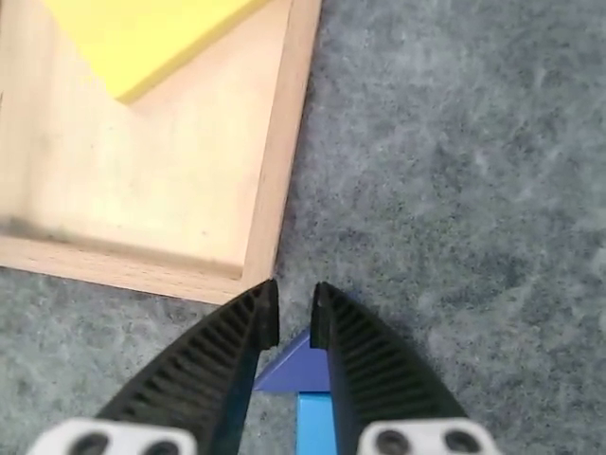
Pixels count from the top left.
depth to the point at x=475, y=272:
15.6 centimeters
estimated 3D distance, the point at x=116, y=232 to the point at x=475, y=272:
13.0 centimeters
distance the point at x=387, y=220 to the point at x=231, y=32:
8.6 centimeters
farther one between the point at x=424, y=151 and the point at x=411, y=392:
The point at x=424, y=151
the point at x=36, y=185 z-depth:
15.5 centimeters
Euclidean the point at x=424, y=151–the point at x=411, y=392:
9.2 centimeters
